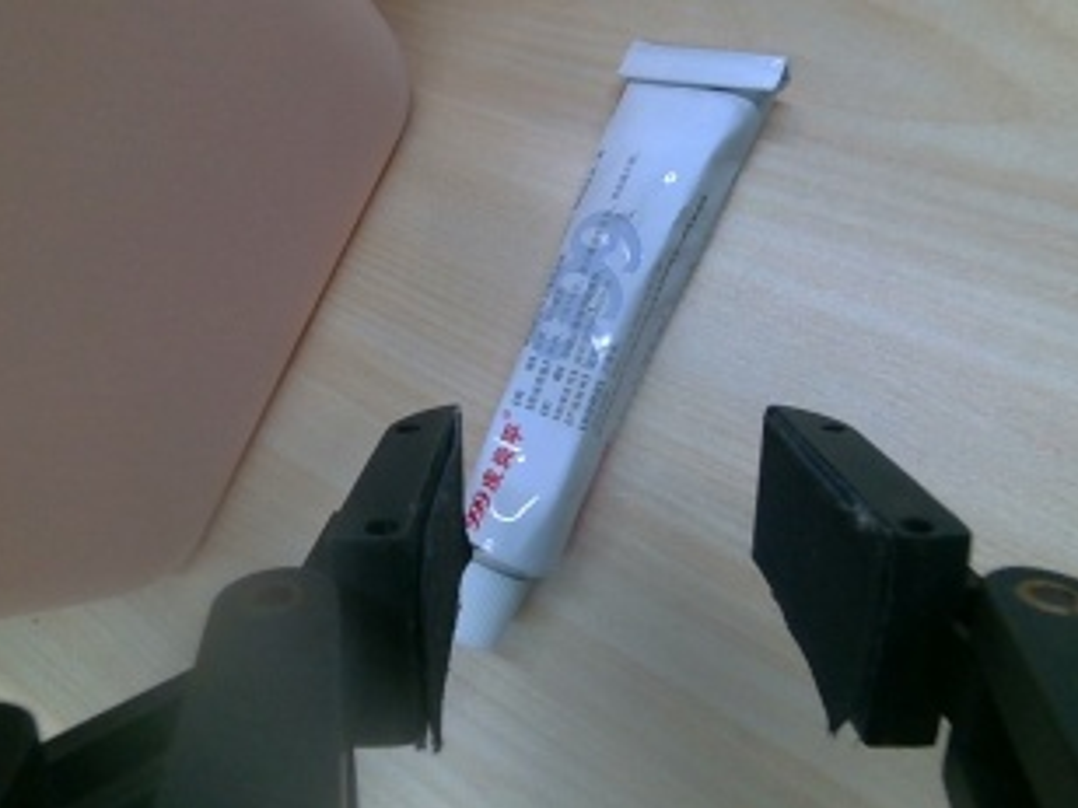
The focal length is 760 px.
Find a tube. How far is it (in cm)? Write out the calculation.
Location: (600, 306)
Opposite edges: (539, 312), (650, 364)
Size in pixels = sqrt((650 - 539)^2 + (364 - 312)^2) = 123 px
Actual size ≈ 2.6 cm
Distance from the camera = focal length * actual size / size in pixels = 760 * 2.6 / 123 = 16.1 cm
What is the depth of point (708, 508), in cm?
15.6
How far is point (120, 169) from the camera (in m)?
0.118
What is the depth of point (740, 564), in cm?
15.3
